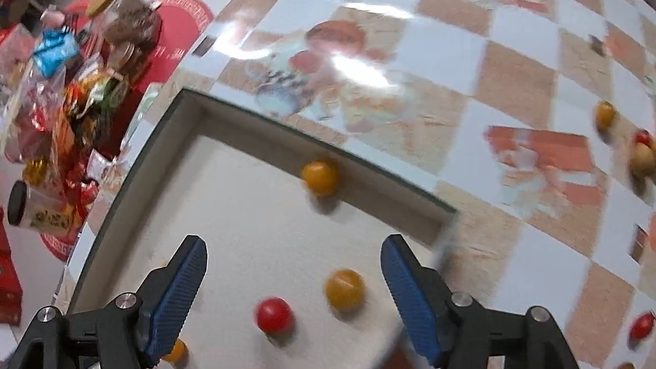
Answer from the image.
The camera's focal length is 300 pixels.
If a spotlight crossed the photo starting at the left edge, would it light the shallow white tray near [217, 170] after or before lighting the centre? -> Before
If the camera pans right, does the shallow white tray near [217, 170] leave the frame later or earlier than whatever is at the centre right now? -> Earlier
